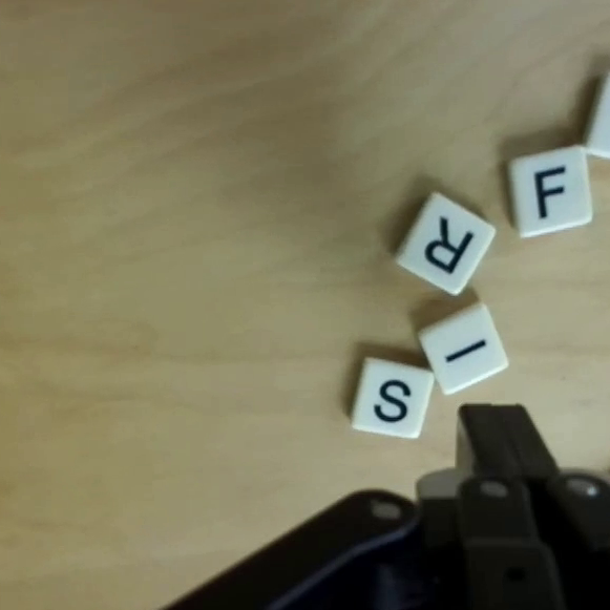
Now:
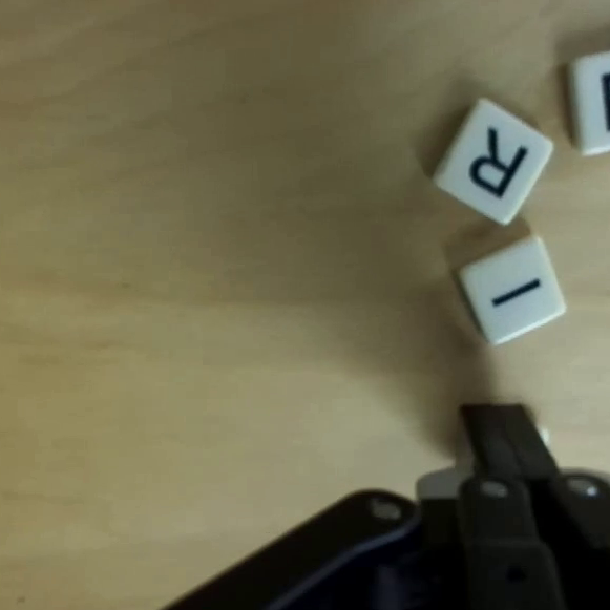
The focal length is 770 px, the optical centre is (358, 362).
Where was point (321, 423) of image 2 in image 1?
[303, 460]
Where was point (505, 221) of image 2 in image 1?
[455, 291]
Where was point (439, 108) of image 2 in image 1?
[400, 200]
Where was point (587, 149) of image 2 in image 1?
[523, 233]
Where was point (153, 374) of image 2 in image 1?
[161, 421]
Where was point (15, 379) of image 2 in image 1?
[43, 427]
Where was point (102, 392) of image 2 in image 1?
[117, 436]
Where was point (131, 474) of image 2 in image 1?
[142, 504]
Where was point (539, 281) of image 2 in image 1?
[485, 341]
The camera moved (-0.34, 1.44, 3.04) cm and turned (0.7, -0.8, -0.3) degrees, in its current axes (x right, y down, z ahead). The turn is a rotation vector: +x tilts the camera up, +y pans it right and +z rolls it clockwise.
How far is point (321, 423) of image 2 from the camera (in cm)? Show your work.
In image 1: (303, 460)
Lens distortion: small
Without the rotation = (303, 460) rotated by (-0.7, 0.8, 0.3) degrees = (313, 469)
Disparity in y = 469 - 423 = 46 px
Pixels from centre = 469 - 362 = 107 px
Depth = (focal length * move down - pixels from centre * move ahead) / disparity = (770 * 1.44 - 107 * 3.04) / 46 = (1108.8 - 325.28) / 46 = 783.52 / 46 = 17.0 cm
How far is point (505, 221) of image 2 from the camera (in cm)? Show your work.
In image 1: (455, 291)
Lens distortion: small
Without the rotation = (455, 291) rotated by (-0.7, 0.8, 0.3) degrees = (466, 301)
Disparity in y = 301 - 221 = 80 px
Pixels from centre = 301 - 362 = -61 px
Depth = (focal length * move down - pixels from centre * move ahead) / disparity = (770 * 1.44 - (-61) * 3.04) / 80 = (1108.8 - (-185.44)) / 80 = 1294.24 / 80 = 16.2 cm
